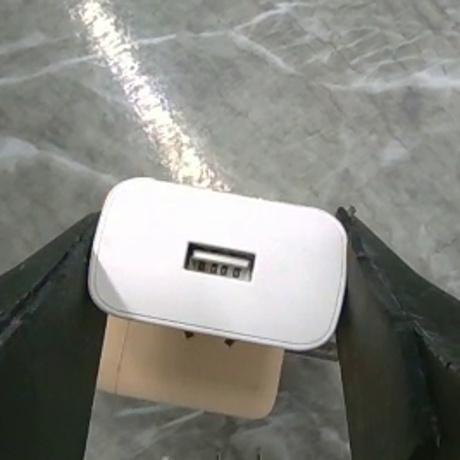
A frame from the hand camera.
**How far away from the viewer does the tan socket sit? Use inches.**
7.0

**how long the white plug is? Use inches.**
1.8

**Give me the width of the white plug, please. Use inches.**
1.0

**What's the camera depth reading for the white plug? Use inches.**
4.9

